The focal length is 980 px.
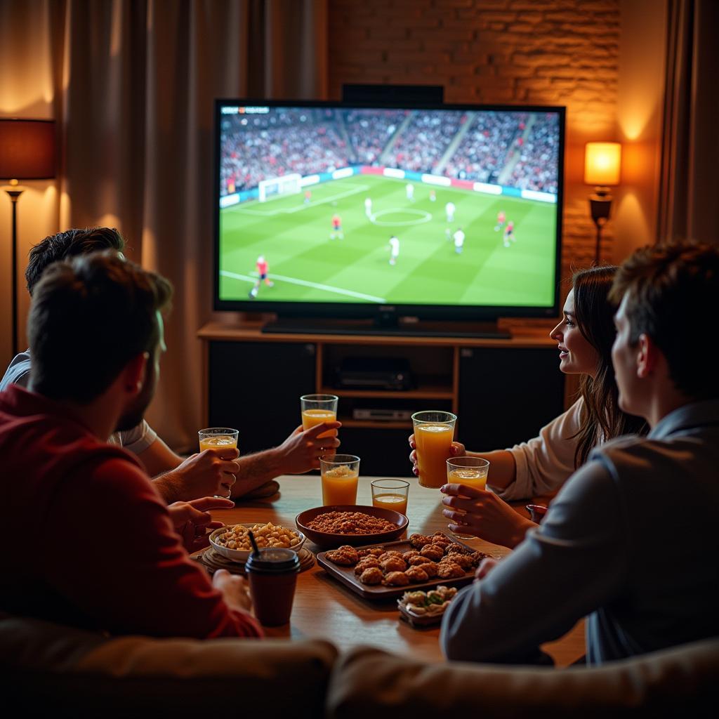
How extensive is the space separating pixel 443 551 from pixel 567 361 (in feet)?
2.51

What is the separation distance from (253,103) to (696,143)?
2218 millimetres

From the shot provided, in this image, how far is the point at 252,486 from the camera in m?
2.42

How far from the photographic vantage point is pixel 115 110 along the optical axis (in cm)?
528

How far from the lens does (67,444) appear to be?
4.37 feet

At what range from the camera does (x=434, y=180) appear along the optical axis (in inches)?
201

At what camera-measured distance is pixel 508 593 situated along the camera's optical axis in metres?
1.34

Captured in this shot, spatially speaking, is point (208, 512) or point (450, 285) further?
point (450, 285)

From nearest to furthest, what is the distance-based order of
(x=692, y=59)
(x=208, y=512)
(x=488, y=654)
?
(x=488, y=654) < (x=208, y=512) < (x=692, y=59)

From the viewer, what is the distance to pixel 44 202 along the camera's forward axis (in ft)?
17.6

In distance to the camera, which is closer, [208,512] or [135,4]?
[208,512]

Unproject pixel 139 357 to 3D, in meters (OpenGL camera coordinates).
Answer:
(-0.33, 0.00, -1.45)

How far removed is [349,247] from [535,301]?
1017 mm

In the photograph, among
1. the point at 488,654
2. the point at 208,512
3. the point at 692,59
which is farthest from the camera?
the point at 692,59

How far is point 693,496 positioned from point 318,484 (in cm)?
145

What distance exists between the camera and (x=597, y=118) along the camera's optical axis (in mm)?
5508

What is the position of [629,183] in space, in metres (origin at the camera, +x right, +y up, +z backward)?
(1.49, 0.97, -5.39)

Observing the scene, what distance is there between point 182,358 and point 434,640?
4.06 metres

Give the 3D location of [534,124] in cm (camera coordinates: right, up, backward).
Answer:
(91, 121, -505)

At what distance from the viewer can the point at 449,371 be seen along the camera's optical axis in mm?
5523

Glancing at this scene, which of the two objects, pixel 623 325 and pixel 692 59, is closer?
pixel 623 325

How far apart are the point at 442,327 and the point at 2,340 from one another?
8.06 feet

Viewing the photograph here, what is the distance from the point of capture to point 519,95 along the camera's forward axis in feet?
18.0
